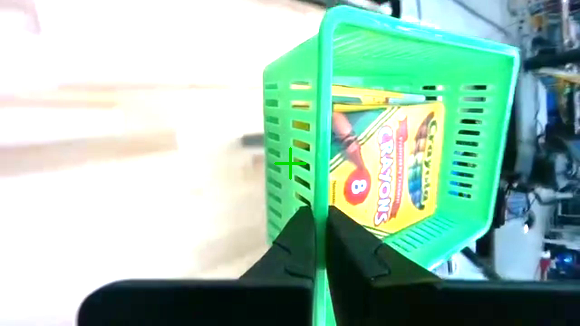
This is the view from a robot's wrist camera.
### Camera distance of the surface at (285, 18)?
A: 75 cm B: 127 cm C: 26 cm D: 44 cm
D

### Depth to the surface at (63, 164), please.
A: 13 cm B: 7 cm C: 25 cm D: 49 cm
C

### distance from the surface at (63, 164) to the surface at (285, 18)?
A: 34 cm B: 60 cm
A

